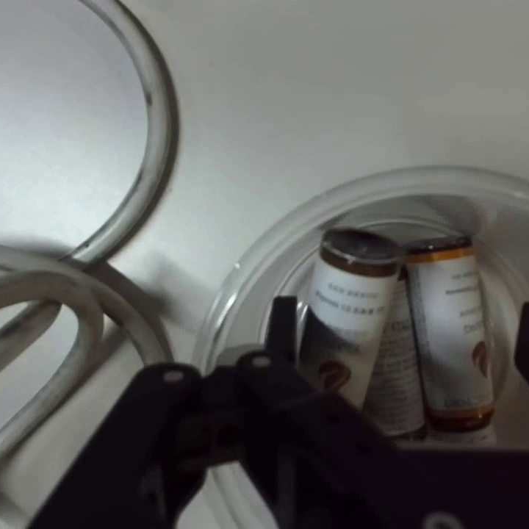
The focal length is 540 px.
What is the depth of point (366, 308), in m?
0.166
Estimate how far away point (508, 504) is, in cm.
8.4
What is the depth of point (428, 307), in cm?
18.4
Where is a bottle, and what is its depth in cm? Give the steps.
Position in the image: (444, 285)
Opposite edges: (437, 239), (464, 431)
Size in the image = √((464 − 437)² + (431 − 239)²) = 194 px
Real size ≈ 6.7 cm
Depth = focal length × real size ÷ size in the image = 540 × 6.7 ÷ 194 = 18.6 cm
